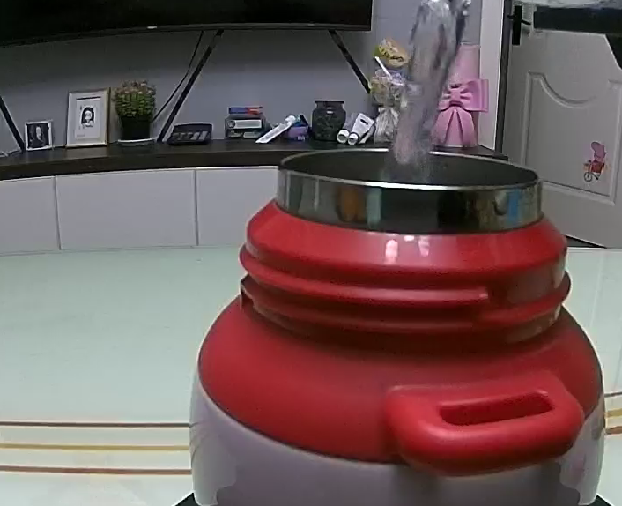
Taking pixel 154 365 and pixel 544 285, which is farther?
pixel 154 365

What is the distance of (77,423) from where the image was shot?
11.11 inches

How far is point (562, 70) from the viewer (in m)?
2.36

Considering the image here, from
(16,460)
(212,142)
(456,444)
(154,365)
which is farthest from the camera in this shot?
(212,142)

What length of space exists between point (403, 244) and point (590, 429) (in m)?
0.04

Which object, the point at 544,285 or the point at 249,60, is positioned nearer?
the point at 544,285

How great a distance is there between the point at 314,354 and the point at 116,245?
1556 millimetres

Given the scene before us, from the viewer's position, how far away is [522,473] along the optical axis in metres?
0.08

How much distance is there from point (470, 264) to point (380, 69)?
1.71m

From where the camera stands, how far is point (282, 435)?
0.08 meters

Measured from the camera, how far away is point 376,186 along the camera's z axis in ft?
0.28

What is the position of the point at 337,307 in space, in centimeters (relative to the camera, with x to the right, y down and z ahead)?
(0.3, 0.7, 8.3)

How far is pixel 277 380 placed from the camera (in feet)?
0.28

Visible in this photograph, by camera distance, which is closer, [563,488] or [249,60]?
[563,488]

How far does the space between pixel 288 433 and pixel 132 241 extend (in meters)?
1.55

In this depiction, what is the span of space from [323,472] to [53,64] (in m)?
1.89

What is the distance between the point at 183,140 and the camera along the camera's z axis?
1.70 m

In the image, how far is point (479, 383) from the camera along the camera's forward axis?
8.1cm

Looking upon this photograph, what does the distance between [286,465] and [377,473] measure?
12mm

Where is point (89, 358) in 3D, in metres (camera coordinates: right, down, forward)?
(-0.125, 0.055, 0.351)

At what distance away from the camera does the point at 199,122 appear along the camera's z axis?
1.80 meters

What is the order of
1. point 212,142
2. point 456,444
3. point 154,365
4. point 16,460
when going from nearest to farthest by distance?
point 456,444 → point 16,460 → point 154,365 → point 212,142

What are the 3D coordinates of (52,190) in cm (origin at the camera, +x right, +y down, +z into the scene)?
(-63.3, -16.5, 152.8)
